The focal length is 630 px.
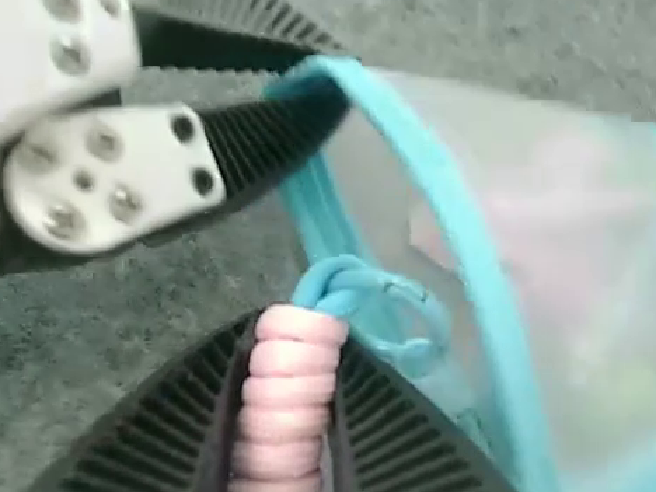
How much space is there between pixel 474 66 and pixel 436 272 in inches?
4.01

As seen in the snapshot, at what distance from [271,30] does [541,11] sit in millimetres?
208

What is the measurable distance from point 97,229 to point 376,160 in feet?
0.604

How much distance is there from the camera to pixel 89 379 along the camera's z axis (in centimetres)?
23.8

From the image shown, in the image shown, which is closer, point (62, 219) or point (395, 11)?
point (62, 219)

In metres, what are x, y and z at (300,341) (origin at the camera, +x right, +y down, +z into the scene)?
(-0.005, 0.018, 0.117)

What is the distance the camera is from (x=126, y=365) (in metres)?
0.241

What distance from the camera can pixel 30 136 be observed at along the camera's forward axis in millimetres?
93

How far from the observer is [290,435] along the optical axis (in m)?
0.109

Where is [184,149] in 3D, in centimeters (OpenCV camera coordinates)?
(-2.5, -1.7, 11.0)

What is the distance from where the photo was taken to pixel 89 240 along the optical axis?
0.097 metres

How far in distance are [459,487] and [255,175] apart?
71 millimetres

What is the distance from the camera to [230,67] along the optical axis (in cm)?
15.0

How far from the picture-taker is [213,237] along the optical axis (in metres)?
0.255

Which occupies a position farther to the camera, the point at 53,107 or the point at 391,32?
the point at 391,32

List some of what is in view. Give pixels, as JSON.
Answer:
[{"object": "pouch", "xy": [583, 290]}]

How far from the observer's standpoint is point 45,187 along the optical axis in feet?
0.307

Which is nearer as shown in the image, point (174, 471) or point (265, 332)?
point (174, 471)
